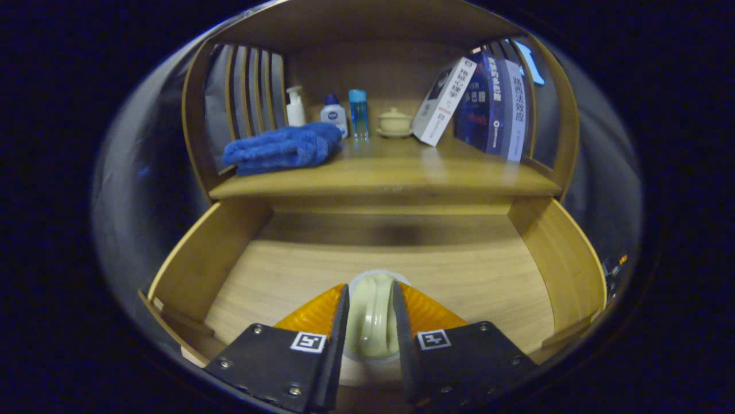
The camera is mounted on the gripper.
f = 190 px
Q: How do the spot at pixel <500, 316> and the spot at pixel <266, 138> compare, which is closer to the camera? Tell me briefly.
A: I'd say the spot at pixel <500, 316>.
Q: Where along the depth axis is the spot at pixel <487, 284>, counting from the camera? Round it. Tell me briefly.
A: 8 in or so.
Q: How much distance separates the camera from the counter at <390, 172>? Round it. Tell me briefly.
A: Looks like 8 in.
